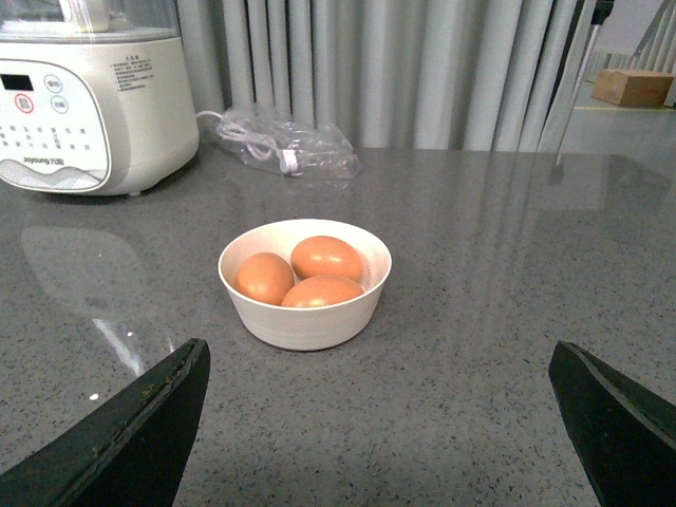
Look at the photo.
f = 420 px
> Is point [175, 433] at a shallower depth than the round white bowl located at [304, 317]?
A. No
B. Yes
B
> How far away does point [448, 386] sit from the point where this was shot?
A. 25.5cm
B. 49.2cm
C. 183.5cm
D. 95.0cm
A
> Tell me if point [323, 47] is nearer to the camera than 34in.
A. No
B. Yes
B
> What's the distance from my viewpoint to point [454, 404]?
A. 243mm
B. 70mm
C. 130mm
A
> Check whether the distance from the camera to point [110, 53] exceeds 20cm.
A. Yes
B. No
A
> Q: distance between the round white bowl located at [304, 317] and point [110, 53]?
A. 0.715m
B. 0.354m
B
